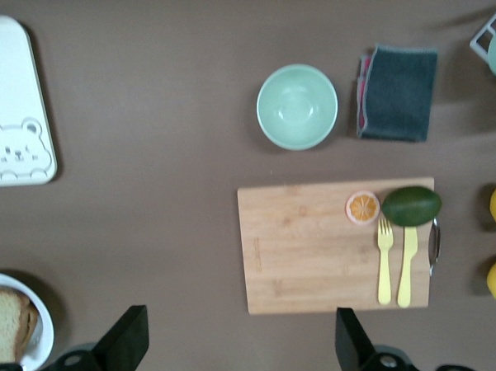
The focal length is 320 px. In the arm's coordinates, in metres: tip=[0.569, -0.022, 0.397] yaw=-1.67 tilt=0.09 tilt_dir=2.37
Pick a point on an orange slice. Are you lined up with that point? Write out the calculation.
Orange slice: at (361, 208)
Going straight down, the gripper lands at: (270, 190)
Error right in the image ≈ 0.154 m
Error up in the image ≈ -0.030 m
Image right, in the arm's axes = (cos(yaw), sin(yaw)) = (cos(-1.67), sin(-1.67)) = (-0.099, -0.995)
Image up, in the arm's axes = (-sin(yaw), cos(yaw)) = (0.995, -0.099)
Move = error right × image right + error up × image up = 0.154 × (-0.099, -0.995) + (-0.030) × (0.995, -0.099) = (-0.045, -0.150) m
New position = tip + move = (0.569, -0.022) + (-0.045, -0.150) = (0.524, -0.172) m
Distance to move = √((-0.045)² + (-0.150)²) = 0.157 m
Lined up (within 0.02 m)? 0.157 ≥ 0.02, so no
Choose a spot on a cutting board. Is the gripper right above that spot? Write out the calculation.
Cutting board: at (310, 260)
Going straight down, the gripper lands at: (270, 190)
Error right in the image ≈ 0.069 m
Error up in the image ≈ -0.126 m
Image right, in the arm's axes = (cos(yaw), sin(yaw)) = (cos(-1.67), sin(-1.67)) = (-0.099, -0.995)
Image up, in the arm's axes = (-sin(yaw), cos(yaw)) = (0.995, -0.099)
Move = error right × image right + error up × image up = 0.069 × (-0.099, -0.995) + (-0.126) × (0.995, -0.099) = (-0.132, -0.056) m
New position = tip + move = (0.569, -0.022) + (-0.132, -0.056) = (0.437, -0.078) m
Distance to move = √((-0.132)² + (-0.056)²) = 0.143 m
Lined up (within 0.02 m)? 0.143 ≥ 0.02, so no
